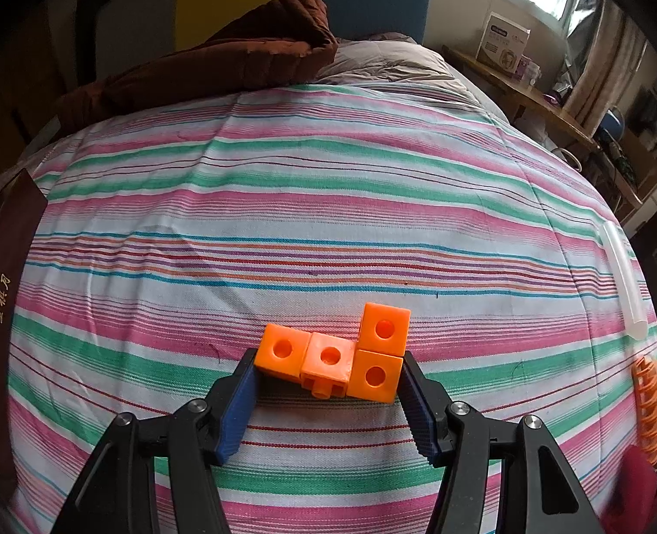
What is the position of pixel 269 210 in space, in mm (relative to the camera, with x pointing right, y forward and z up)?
(-37, 163, 36)

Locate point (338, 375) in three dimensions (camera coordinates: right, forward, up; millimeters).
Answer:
(4, 96, -41)

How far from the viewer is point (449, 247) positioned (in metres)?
0.163

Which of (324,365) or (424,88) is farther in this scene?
(424,88)

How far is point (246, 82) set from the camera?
0.792 feet

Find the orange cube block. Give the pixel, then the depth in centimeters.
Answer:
(334,358), 10.2 centimeters

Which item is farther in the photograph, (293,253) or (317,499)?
(293,253)

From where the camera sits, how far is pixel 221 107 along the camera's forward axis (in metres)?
0.235

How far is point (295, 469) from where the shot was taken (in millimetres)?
89

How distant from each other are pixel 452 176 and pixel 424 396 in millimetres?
190

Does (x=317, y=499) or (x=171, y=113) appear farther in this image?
(x=171, y=113)

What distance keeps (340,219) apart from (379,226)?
0.99 inches

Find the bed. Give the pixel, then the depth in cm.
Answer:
(330,198), 17.3 cm

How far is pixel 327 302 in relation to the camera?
13.6cm

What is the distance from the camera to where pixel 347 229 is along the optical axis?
0.530ft

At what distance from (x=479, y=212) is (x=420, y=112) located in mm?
164

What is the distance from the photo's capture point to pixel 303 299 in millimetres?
135

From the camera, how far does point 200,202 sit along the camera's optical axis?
163 millimetres

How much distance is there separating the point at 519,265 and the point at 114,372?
27.1 cm
